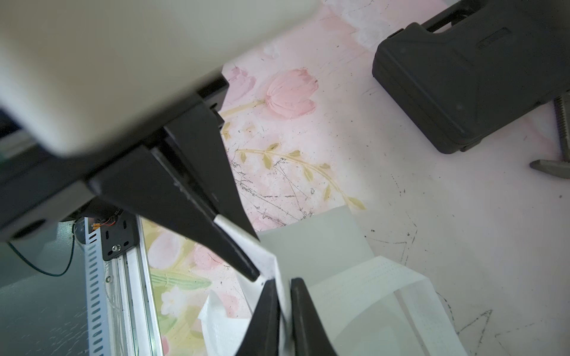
delta to the black case at x=466, y=78 (gripper frame) ... 9.5 inches to the right, 3.0 inches up and 8.9 inches forward.
